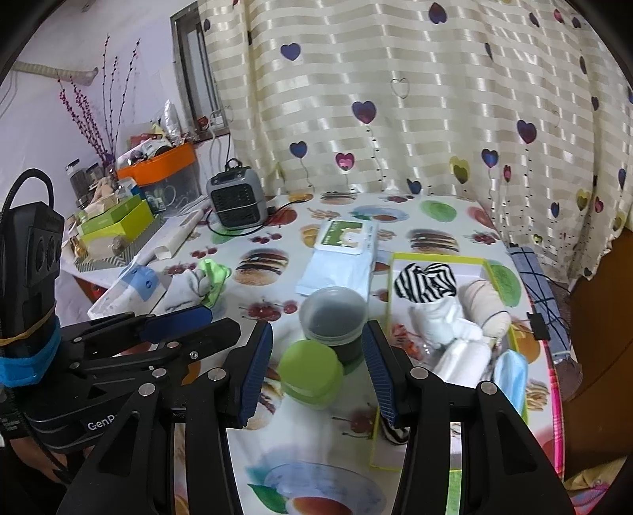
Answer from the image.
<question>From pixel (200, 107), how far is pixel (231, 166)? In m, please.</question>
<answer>0.459 meters.</answer>
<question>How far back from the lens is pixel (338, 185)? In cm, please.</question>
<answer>63.0 centimeters.</answer>
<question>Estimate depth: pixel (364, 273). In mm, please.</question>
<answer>293 millimeters.</answer>
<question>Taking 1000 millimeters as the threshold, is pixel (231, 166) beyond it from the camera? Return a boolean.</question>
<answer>False</answer>
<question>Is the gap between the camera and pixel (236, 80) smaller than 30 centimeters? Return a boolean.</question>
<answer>False</answer>
